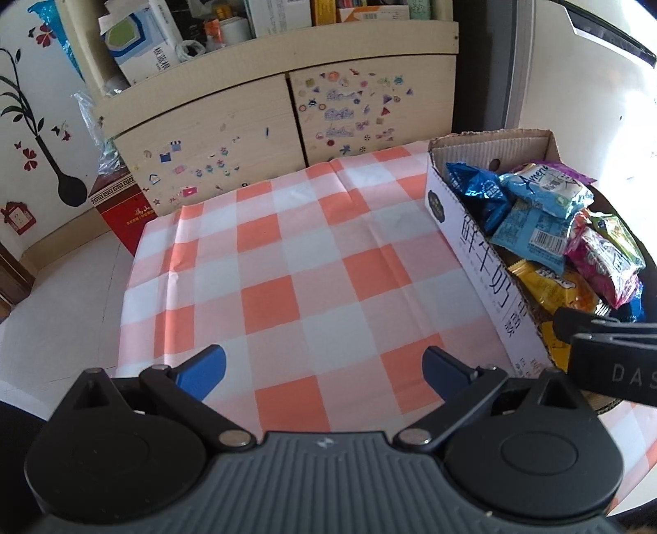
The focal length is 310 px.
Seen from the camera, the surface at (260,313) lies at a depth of 11.3 inches.
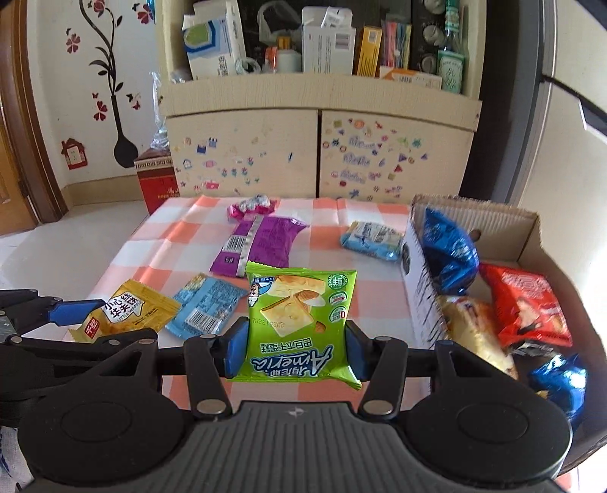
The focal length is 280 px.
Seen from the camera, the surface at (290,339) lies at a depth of 5.1 inches.
